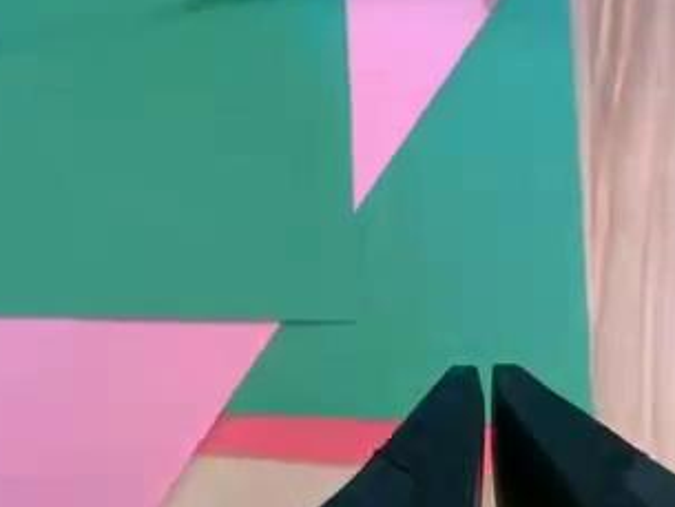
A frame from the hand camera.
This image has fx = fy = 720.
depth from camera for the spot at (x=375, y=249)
17.8 centimeters
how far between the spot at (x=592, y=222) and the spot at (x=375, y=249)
6.4 centimeters
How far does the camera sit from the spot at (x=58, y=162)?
16.8 centimeters
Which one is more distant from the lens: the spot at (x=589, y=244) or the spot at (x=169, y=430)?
The spot at (x=589, y=244)
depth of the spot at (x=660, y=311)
19.0 centimeters
